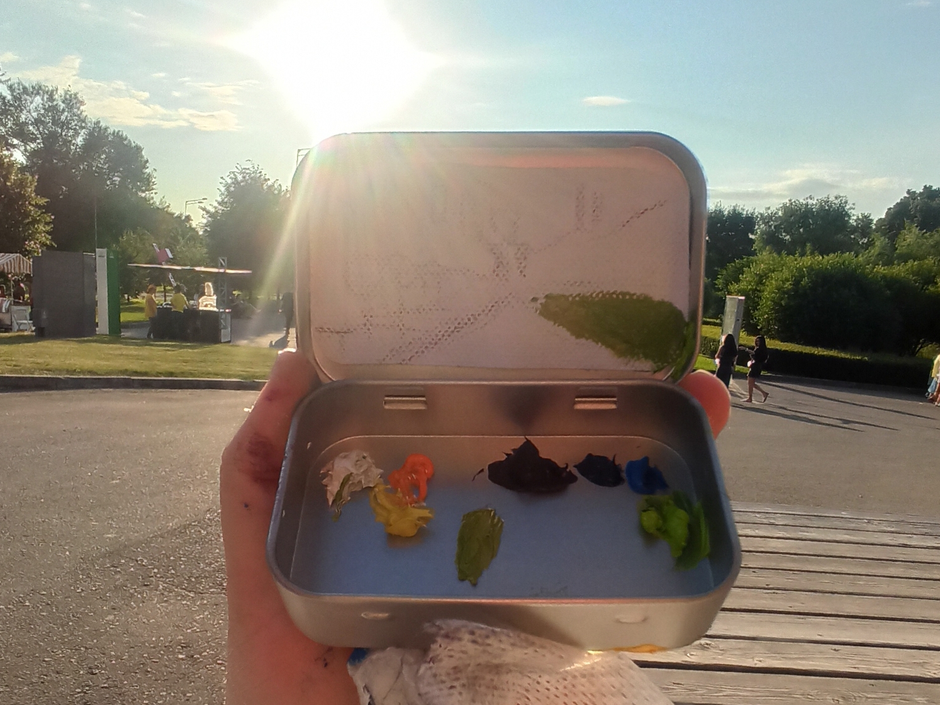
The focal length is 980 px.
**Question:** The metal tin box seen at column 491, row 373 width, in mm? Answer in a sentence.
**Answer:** A grasp on the metal tin box seen at column 491, row 373 requires a jaw opening of about 89 millimetres.

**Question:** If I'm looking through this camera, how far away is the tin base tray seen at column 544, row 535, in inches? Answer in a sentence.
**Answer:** The distance from the camera to the tin base tray seen at column 544, row 535 is 7.9 inches.

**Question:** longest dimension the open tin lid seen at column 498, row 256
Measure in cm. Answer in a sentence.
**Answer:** Judging from the image, the open tin lid seen at column 498, row 256 is about 9.3 centimetres long.

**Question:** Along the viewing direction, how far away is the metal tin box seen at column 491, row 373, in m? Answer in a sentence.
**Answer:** The distance from the camera to the metal tin box seen at column 491, row 373 is 0.230 metres.

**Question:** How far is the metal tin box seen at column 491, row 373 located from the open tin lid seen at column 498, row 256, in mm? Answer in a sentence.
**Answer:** The 3D distance between the metal tin box seen at column 491, row 373 and the open tin lid seen at column 498, row 256 comes to 27 millimetres.

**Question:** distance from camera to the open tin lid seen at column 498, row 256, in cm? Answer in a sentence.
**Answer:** The camera is separated from the open tin lid seen at column 498, row 256 by 22.6 centimetres.

